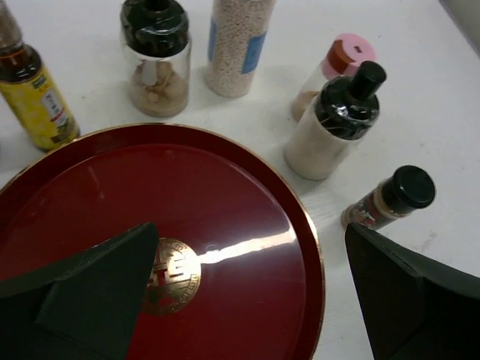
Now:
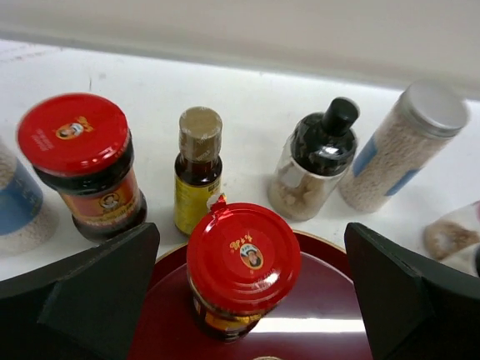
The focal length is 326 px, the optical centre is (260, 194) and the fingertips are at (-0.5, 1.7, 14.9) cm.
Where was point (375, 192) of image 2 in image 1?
[232, 72]
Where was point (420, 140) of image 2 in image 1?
[244, 1]
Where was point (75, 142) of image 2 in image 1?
out of view
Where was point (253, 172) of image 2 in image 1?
[112, 80]
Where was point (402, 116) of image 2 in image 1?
out of view
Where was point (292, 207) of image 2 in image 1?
[157, 104]
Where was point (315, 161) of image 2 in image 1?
[145, 40]
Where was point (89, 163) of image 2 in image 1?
out of view
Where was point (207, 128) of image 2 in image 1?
out of view
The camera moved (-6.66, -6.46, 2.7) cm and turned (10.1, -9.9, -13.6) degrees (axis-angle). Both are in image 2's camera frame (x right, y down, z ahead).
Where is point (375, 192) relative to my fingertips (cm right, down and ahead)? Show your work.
In image 1: (232, 72)
Lens distortion: small
Corrected for the turn = (232, 72) rotated by (-10.1, 9.9, 13.6) degrees = (310, 137)
Parallax in x = 310 − 375 = -65 px
Pixels from centre = 310 − 260 = 50 px
Depth = (focal length × move right − pixels from centre × move ahead) ÷ parallax = (326 × (-6.66) − 50 × 2.7) ÷ (-65) = (-2171.16 − 135) ÷ (-65) = -2306.16 ÷ (-65) = 35.5 cm
Right of the camera = (x − centre x) × depth ÷ focal length = (375 − 260) × 35.5 ÷ 326 = 12.5 cm
Down from the camera = (y − centre y) × depth ÷ focal length = (192 − 194) × 35.5 ÷ 326 = -0.2 cm
From the fingertips = (right, down, depth) − fingertips = (12.5, -0.2, 35.5) − (-0.5, 1.7, 14.9) = (13.0, -1.9, 20.6) cm
Between the fingers? no
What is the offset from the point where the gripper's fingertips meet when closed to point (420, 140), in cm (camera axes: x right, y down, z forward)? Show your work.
In image 1: (244, 1)
Lens distortion: small
Corrected for the turn = (244, 1) rotated by (-10.1, 9.9, 13.6) degrees = (336, 77)
Parallax in x = 336 − 420 = -84 px
Pixels from centre = 336 − 260 = 76 px
Depth = (focal length × move right − pixels from centre × move ahead) ÷ parallax = (326 × (-6.66) − 76 × 2.7) ÷ (-84) = (-2171.16 − 205.2) ÷ (-84) = -2376.36 ÷ (-84) = 28.3 cm
Right of the camera ≈ 14.0 cm
Down from the camera ≈ -4.8 cm
From the fingertips = (right, down, depth) − fingertips = (14.0, -4.8, 28.3) − (-0.5, 1.7, 14.9) = (14.5, -6.5, 13.4) cm
Between the fingers? no
